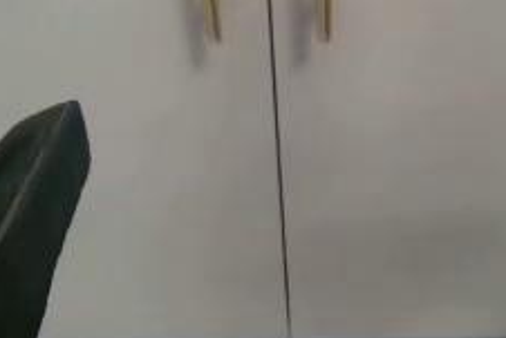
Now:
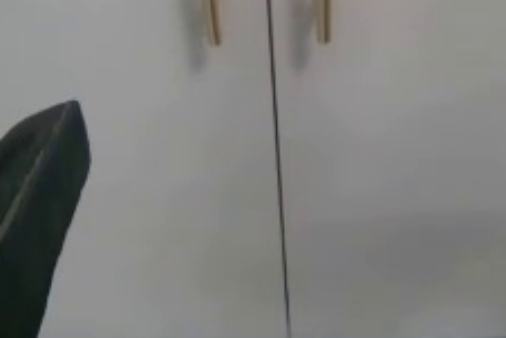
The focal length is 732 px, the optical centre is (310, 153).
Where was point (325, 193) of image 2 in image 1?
[326, 192]
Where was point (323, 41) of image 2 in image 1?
[324, 40]
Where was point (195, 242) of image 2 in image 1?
[196, 242]
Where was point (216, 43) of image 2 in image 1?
[217, 41]
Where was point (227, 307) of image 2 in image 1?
[227, 307]
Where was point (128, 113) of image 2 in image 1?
[128, 111]
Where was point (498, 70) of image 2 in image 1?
[499, 69]
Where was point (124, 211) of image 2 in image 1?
[124, 210]
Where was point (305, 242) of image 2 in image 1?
[306, 242]
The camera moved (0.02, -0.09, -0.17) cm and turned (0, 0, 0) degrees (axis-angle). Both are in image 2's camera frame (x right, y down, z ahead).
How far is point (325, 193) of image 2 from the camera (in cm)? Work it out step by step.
In image 1: (326, 192)
Lens distortion: small
With the camera's turn undone = (326, 192) rotated by (0, 0, 0) degrees = (326, 192)
Disparity in x = 326 − 325 = 1 px, too small to triangulate
Estimated depth ≈ 66.8 cm
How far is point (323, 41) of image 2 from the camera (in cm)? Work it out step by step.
In image 1: (324, 40)
Lens distortion: small
With the camera's turn undone = (324, 40) rotated by (0, 0, 0) degrees = (324, 40)
Disparity in x = 324 − 323 = 1 px, too small to triangulate
Estimated depth ≈ 54.1 cm
